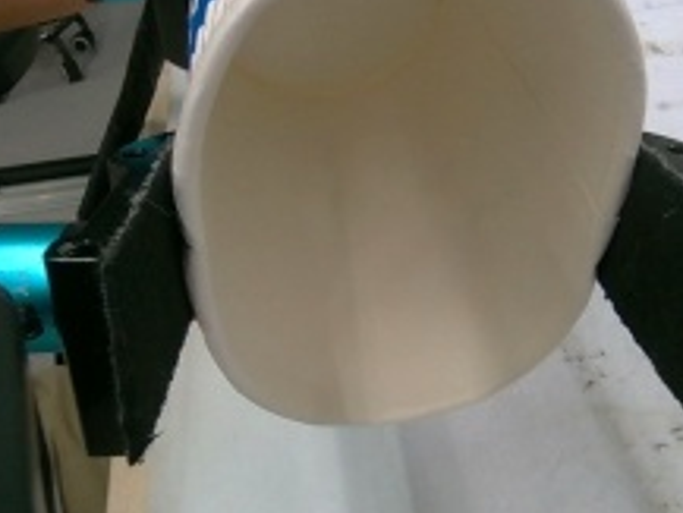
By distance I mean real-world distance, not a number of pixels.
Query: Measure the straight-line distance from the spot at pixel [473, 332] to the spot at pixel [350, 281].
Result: 23 mm
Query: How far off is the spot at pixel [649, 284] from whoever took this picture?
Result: 94 mm
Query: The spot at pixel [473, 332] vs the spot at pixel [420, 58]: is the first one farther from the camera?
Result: No
